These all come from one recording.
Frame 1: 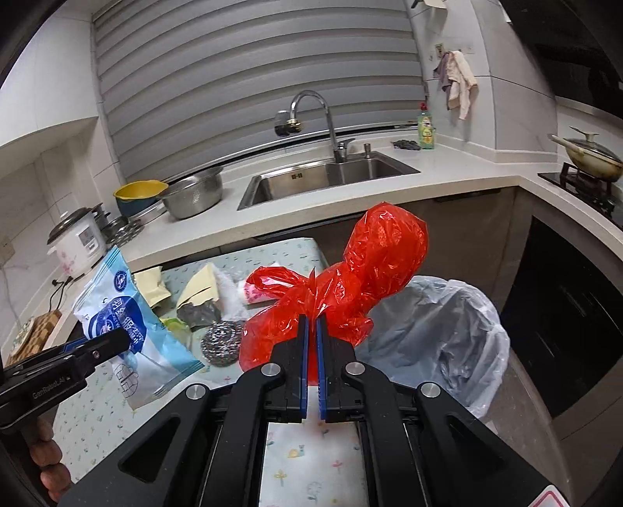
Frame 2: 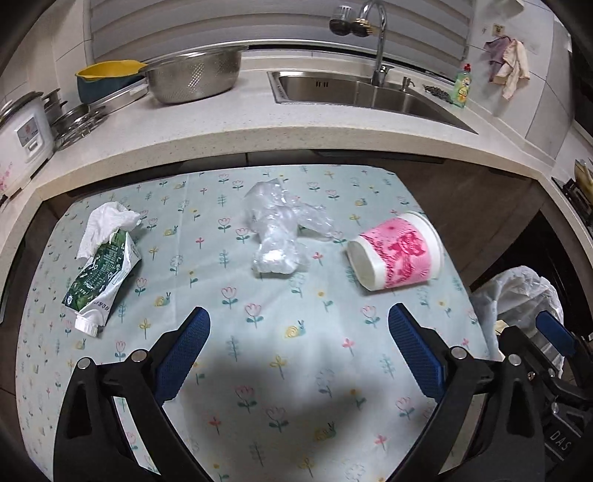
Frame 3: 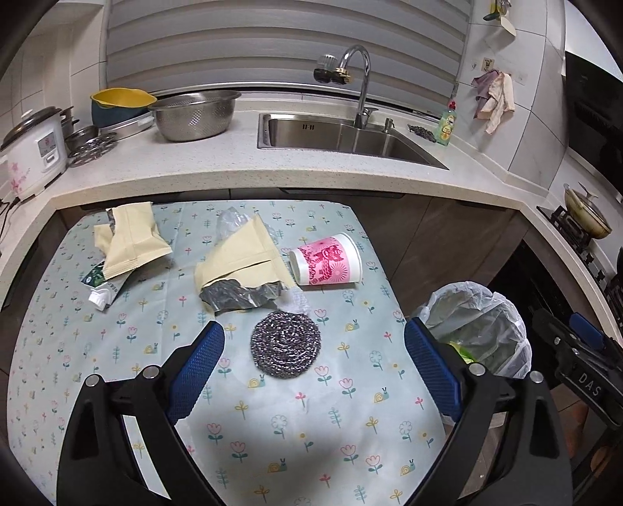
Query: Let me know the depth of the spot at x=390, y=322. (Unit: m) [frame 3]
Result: Close to 0.30m.
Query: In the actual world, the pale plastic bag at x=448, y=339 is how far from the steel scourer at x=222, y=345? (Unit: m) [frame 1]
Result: Estimated: 0.40m.
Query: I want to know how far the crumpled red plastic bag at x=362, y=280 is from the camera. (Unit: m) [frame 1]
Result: The depth is 0.14m.
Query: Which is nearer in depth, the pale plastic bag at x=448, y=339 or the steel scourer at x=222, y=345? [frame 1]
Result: The steel scourer sits closer.
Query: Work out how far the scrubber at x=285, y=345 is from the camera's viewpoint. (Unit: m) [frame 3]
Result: Roughly 0.23m from the viewpoint.
